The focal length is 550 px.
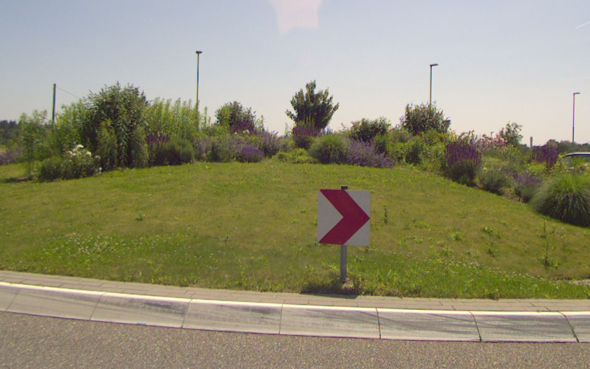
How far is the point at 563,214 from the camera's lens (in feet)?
29.3

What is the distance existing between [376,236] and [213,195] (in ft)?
9.88

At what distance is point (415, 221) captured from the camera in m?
7.97

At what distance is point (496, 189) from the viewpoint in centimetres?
1079

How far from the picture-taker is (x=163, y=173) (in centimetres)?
1039

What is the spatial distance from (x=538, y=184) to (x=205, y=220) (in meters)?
5.69

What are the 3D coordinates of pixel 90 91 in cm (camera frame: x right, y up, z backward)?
(-478, 209, -1257)

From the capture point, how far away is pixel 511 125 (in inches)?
2448

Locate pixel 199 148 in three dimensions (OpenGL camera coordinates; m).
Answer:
(-2.35, 0.85, -13.32)

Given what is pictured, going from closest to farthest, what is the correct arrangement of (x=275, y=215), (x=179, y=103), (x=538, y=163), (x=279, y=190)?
(x=275, y=215) → (x=279, y=190) → (x=538, y=163) → (x=179, y=103)

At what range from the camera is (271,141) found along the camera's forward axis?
47.0 feet

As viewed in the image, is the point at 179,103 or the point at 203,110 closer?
the point at 179,103

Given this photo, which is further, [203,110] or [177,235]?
[203,110]

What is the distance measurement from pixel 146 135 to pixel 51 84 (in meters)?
36.4

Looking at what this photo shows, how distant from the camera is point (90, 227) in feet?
23.6

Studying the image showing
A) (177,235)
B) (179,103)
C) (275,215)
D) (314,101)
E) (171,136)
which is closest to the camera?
(177,235)

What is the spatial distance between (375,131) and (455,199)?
4579 millimetres

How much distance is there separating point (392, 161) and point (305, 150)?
2105 mm

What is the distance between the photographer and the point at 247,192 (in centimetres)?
907

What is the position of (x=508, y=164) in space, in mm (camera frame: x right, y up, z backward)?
(4732, 427, -12262)

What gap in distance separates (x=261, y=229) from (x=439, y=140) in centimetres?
737

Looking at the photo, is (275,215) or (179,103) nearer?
(275,215)

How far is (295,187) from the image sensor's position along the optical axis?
9384 millimetres
